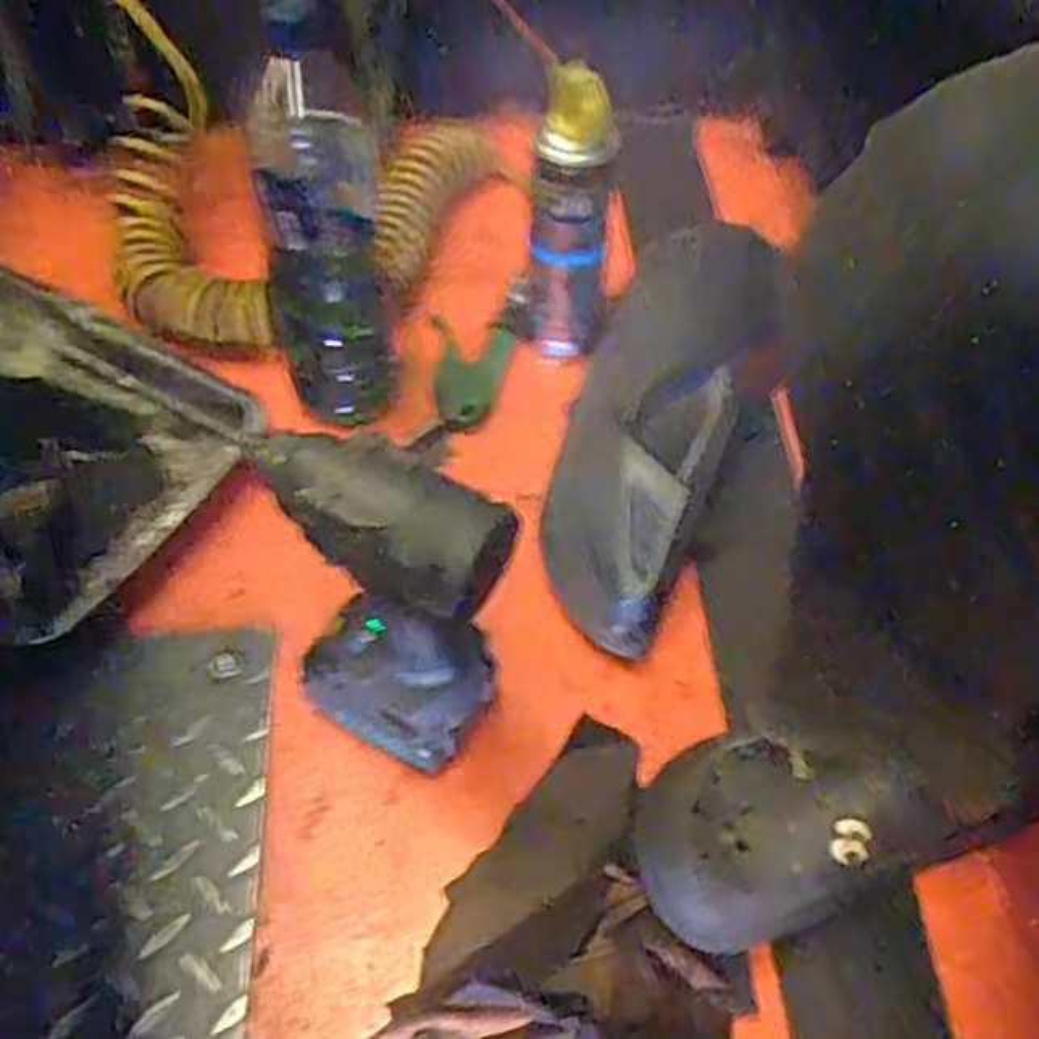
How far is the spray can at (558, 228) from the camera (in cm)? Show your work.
Edge pixels: (594, 70), (546, 357)
Physical span ≈ 23.4 cm
Apparent span = √((594 - 546)² + (357 - 70)²) = 291 px
Focal length ≈ 970 px
Distance = focal length · physical span / apparent span = 970 · 23.4 / 291 = 78.0 cm
